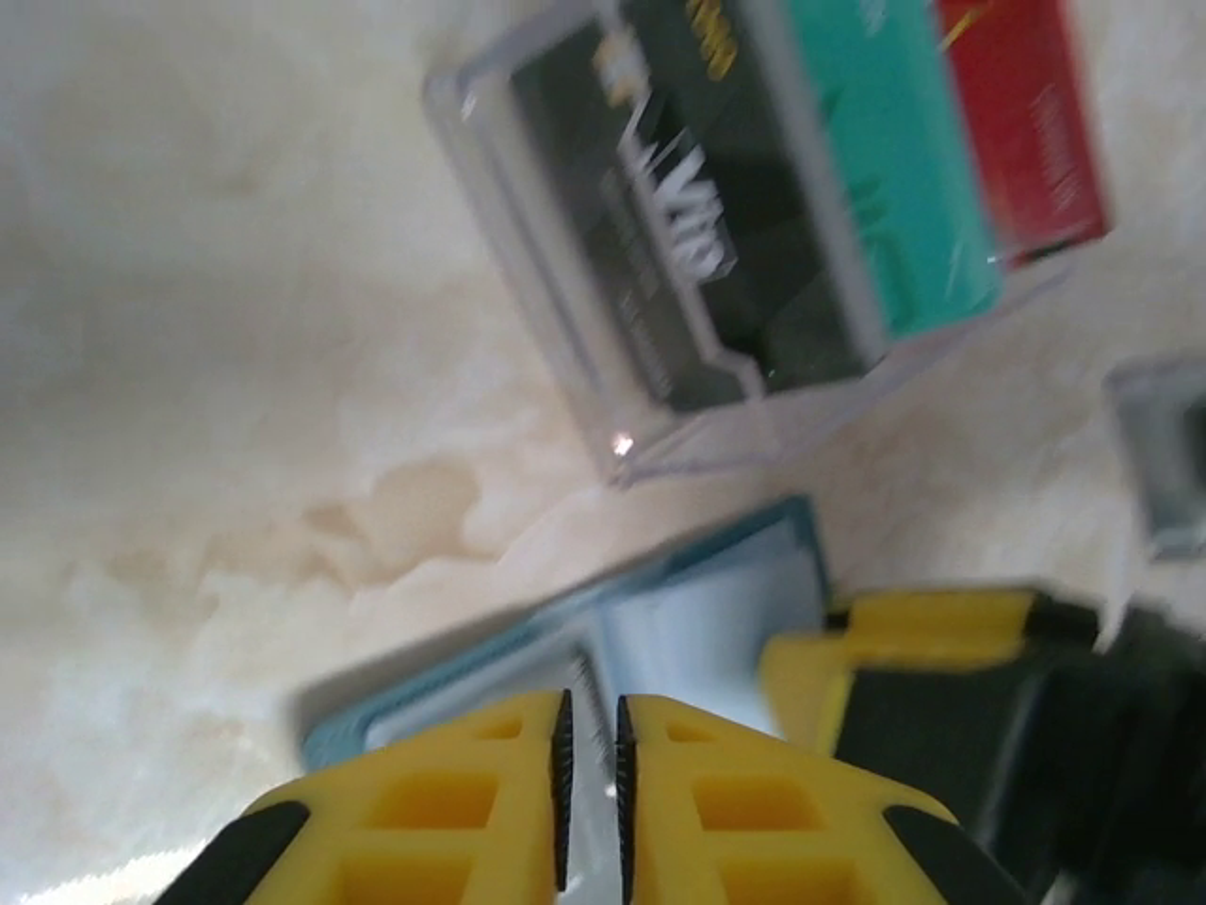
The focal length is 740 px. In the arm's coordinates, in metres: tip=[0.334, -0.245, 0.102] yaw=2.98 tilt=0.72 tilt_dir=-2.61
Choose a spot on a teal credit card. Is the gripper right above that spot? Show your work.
Teal credit card: at (873, 55)
Spot straight below the gripper: (382, 604)
Error right in the image ≈ 0.084 m
Error up in the image ≈ 0.118 m
Image right, in the arm's axes = (cos(yaw), sin(yaw)) = (cos(2.98), sin(2.98)) = (-0.987, 0.161)
Image up, in the arm's axes = (-sin(yaw), cos(yaw)) = (-0.161, -0.987)
Move = error right * image right + error up * image up = 0.084 * (-0.987, 0.161) + 0.118 * (-0.161, -0.987) = (-0.102, -0.103) m
New position = tip + move = (0.334, -0.245) + (-0.102, -0.103) = (0.232, -0.348) m
Distance to move = sqrt((-0.102)^2 + (-0.103)^2) = 0.145 m
Lined up (within 0.02 m)? 0.145 >= 0.02, so no
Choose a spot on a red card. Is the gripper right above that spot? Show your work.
Red card: at (1010, 51)
Spot straight below the gripper: (382, 604)
Error right in the image ≈ 0.120 m
Error up in the image ≈ 0.125 m
Image right, in the arm's axes = (cos(yaw), sin(yaw)) = (cos(2.98), sin(2.98)) = (-0.987, 0.161)
Image up, in the arm's axes = (-sin(yaw), cos(yaw)) = (-0.161, -0.987)
Move = error right * image right + error up * image up = 0.120 * (-0.987, 0.161) + 0.125 * (-0.161, -0.987) = (-0.139, -0.104) m
New position = tip + move = (0.334, -0.245) + (-0.139, -0.104) = (0.195, -0.349) m
Distance to move = sqrt((-0.139)^2 + (-0.104)^2) = 0.174 m
Lined up (within 0.02 m)? 0.174 >= 0.02, so no
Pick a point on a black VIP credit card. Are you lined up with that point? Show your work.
Black VIP credit card: at (688, 127)
Spot straight below the gripper: (382, 604)
Error right in the image ≈ 0.052 m
Error up in the image ≈ 0.103 m
Image right, in the arm's axes = (cos(yaw), sin(yaw)) = (cos(2.98), sin(2.98)) = (-0.987, 0.161)
Image up, in the arm's axes = (-sin(yaw), cos(yaw)) = (-0.161, -0.987)
Move = error right * image right + error up * image up = 0.052 * (-0.987, 0.161) + 0.103 * (-0.161, -0.987) = (-0.068, -0.093) m
New position = tip + move = (0.334, -0.245) + (-0.068, -0.093) = (0.266, -0.338) m
Distance to move = sqrt((-0.068)^2 + (-0.093)^2) = 0.115 m
Lined up (within 0.02 m)? 0.115 >= 0.02, so no
